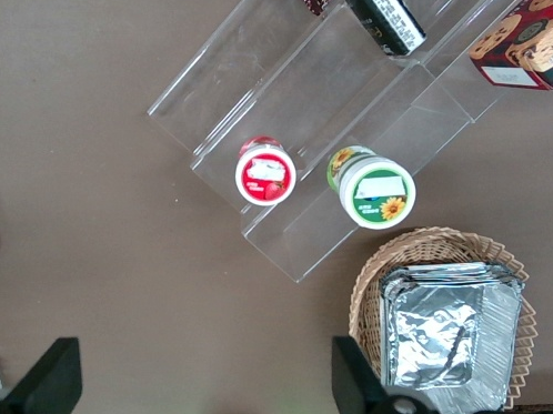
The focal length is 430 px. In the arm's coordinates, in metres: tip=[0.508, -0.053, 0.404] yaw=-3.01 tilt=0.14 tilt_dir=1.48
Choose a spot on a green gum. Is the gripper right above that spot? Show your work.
Green gum: at (375, 189)
Spot straight below the gripper: (233, 183)
Offset right in the picture ~ 0.110 m
Offset up in the picture ~ 0.009 m
Picture right, in the arm's axes = (cos(yaw), sin(yaw)) = (cos(-3.01), sin(-3.01)) = (-0.991, -0.131)
Picture up, in the arm's axes = (-sin(yaw), cos(yaw)) = (0.131, -0.991)
Move = offset right * picture right + offset up * picture up = 0.110 * (-0.991, -0.131) + 0.009 * (0.131, -0.991) = (-0.108, -0.023) m
New position = tip + move = (0.508, -0.053) + (-0.108, -0.023) = (0.400, -0.076) m
Length of the move = sqrt((-0.108)**2 + (-0.023)**2) = 0.110 m
Lined up (within 0.02 m)? 0.110 >= 0.02, so no
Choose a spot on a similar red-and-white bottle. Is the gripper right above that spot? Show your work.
Similar red-and-white bottle: at (263, 173)
Spot straight below the gripper: (233, 183)
Offset right in the picture ~ 0.027 m
Offset up in the picture ~ 0.007 m
Picture right, in the arm's axes = (cos(yaw), sin(yaw)) = (cos(-3.01), sin(-3.01)) = (-0.991, -0.131)
Picture up, in the arm's axes = (-sin(yaw), cos(yaw)) = (0.131, -0.991)
Move = offset right * picture right + offset up * picture up = 0.027 * (-0.991, -0.131) + 0.007 * (0.131, -0.991) = (-0.026, -0.010) m
New position = tip + move = (0.508, -0.053) + (-0.026, -0.010) = (0.482, -0.063) m
Length of the move = sqrt((-0.026)**2 + (-0.010)**2) = 0.028 m
Lined up (within 0.02 m)? 0.028 >= 0.02, so no
